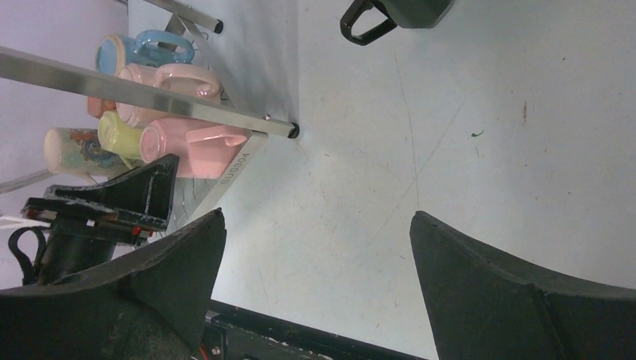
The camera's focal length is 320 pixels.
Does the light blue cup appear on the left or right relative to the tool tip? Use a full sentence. For alignment with the light blue cup, the direction of travel is left.
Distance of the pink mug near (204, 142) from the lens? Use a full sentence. The distance between the lens and the pink mug near (204, 142) is 16.1 inches.
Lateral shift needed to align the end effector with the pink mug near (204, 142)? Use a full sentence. The side offset from the fingertips to the pink mug near (204, 142) works out to 5.7 inches to the left.
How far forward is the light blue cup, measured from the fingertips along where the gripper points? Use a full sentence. Moving straight along its axis, the tool tip reaches the level of the light blue cup after 13.3 inches.
